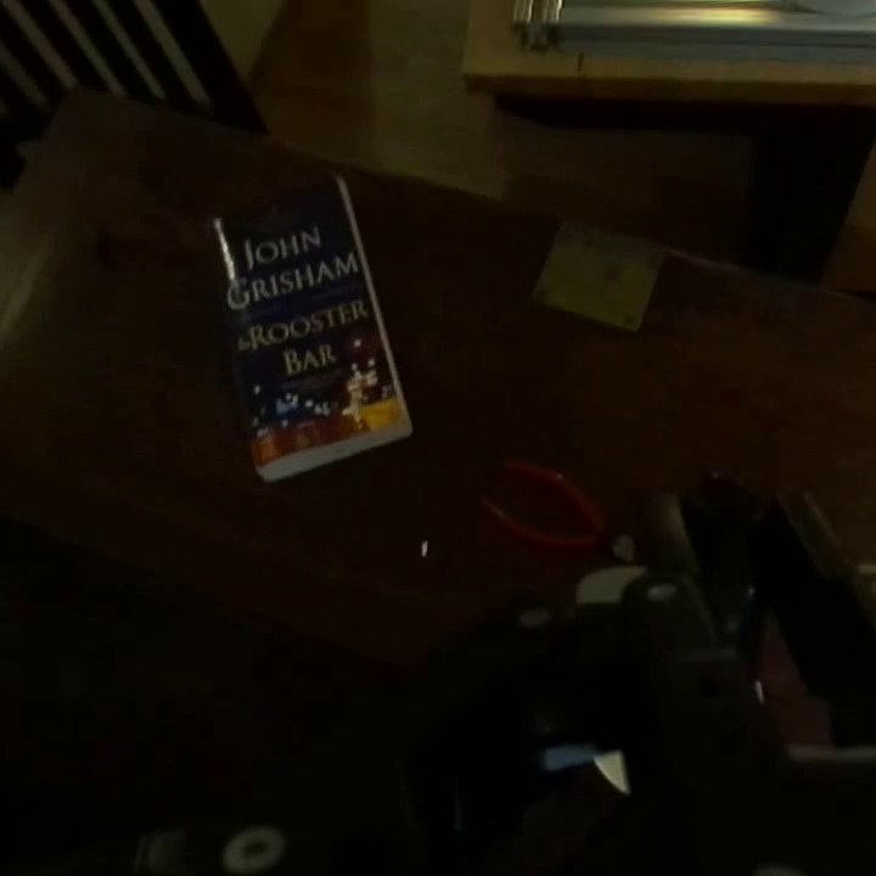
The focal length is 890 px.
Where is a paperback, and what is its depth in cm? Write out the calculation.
Location: (310, 324)
Opposite edges: (232, 349), (380, 308)
Span in pixels = √((380 - 232)² + (349 - 308)²) = 154 px
True span ≈ 10.4 cm
Depth = focal length × true span / span in pixels = 890 × 10.4 / 154 = 60.1 cm
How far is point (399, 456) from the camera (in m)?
0.60
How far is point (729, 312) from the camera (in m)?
0.60
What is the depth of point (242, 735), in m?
0.57
